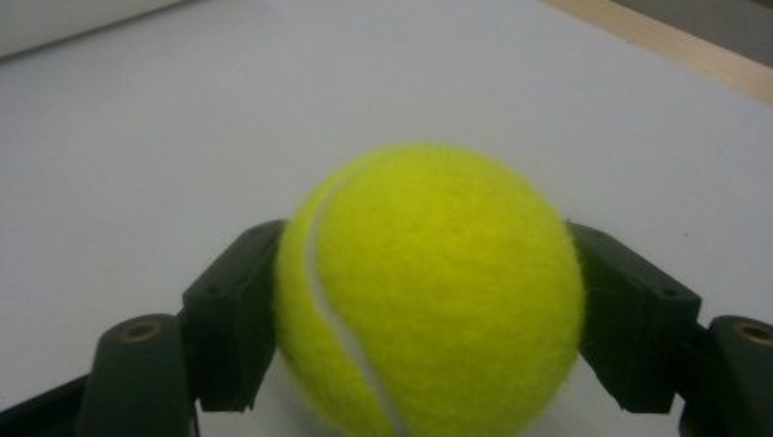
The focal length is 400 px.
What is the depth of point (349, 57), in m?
0.221
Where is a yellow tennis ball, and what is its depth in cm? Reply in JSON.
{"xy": [431, 295], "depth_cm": 7.0}
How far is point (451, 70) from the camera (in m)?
0.219
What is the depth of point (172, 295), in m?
0.135
